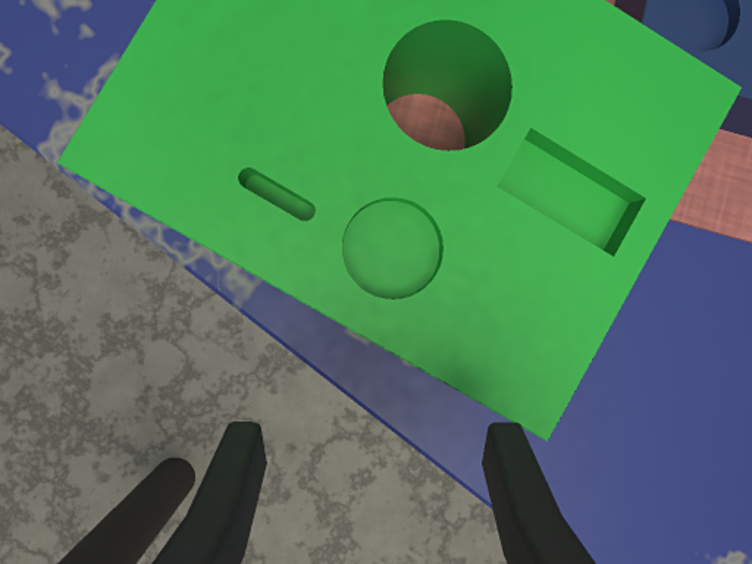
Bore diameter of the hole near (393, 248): 0.030 m
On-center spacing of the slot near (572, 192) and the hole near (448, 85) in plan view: 0.050 m
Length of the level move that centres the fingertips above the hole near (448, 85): 0.102 m
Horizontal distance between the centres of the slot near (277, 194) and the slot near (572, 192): 0.090 m
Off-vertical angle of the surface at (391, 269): 90 deg
